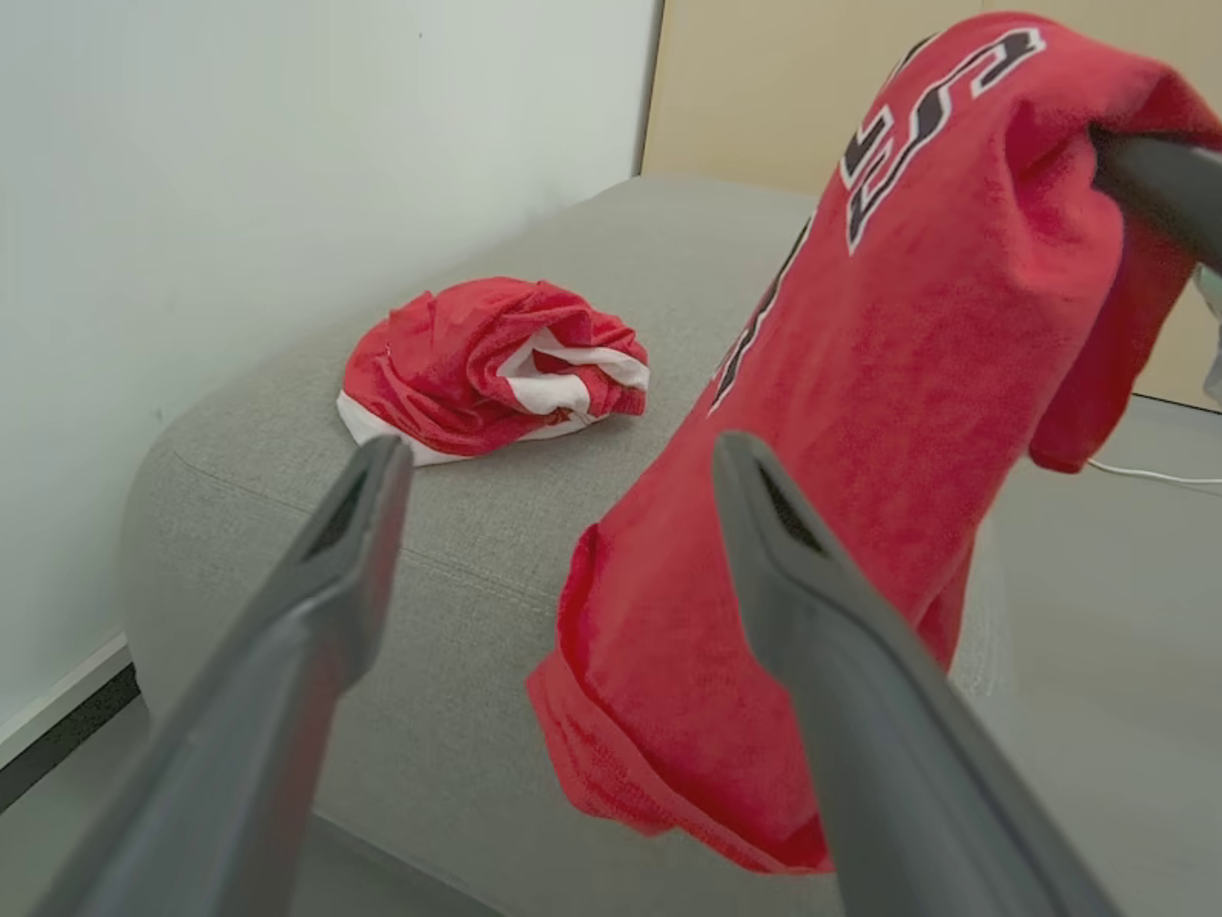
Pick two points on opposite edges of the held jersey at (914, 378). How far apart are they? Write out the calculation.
Physical span ≈ 28.1 cm
Endpoints: (627, 824), (1126, 51)
Apparent span = √((1126 - 627)² + (824 - 51)²) = 920 px
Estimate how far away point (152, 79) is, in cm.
55.8
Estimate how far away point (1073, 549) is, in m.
1.03
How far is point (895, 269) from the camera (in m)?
0.18
